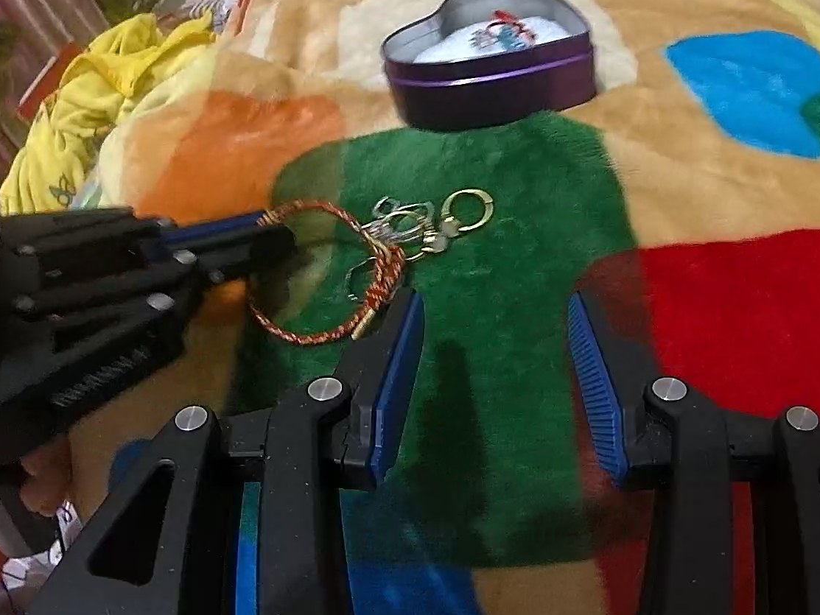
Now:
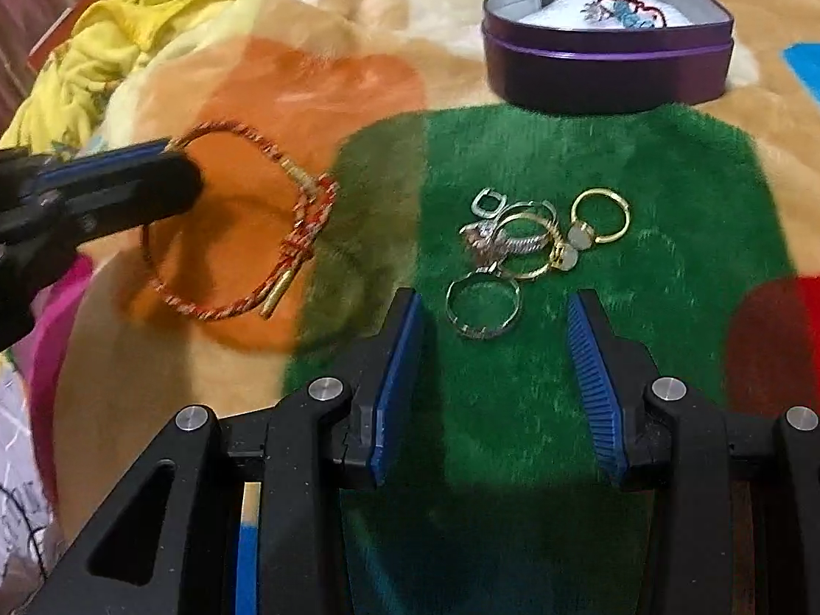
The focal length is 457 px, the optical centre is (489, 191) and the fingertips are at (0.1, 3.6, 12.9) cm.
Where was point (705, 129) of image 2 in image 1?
[562, 130]
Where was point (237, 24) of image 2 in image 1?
[199, 78]
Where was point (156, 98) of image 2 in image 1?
[137, 146]
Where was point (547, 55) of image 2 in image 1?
[433, 85]
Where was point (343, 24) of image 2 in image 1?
[284, 71]
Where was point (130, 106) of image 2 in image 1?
[117, 154]
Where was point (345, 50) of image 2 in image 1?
[284, 94]
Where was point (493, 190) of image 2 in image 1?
[390, 197]
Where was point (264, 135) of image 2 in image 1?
[220, 170]
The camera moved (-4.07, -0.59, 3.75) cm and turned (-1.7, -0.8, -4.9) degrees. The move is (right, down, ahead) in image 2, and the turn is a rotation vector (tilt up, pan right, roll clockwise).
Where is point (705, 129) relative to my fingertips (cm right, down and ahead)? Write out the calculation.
Same point in image 1: (562, 130)
Lens distortion: too large to triangulate
Estimated depth: about 14.7 cm
Right of the camera: about 7.6 cm
Down from the camera: about -2.2 cm
Offset = (right, down, depth) - fingertips = (7.6, -2.2, 14.7) - (0.1, 3.6, 12.9) = (7.5, -5.8, 1.8) cm
Is that point where the fingertips would close? no
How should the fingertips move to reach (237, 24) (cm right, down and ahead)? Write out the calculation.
Same point in image 1: (199, 78)
Lens distortion: too large to triangulate
Estimated depth: about 20.0 cm
Right of the camera: about -13.1 cm
Down from the camera: about -8.7 cm
Offset = (right, down, depth) - fingertips = (-13.1, -8.7, 20.0) - (0.1, 3.6, 12.9) = (-13.2, -12.3, 7.1) cm
Is that point where the fingertips would close? no
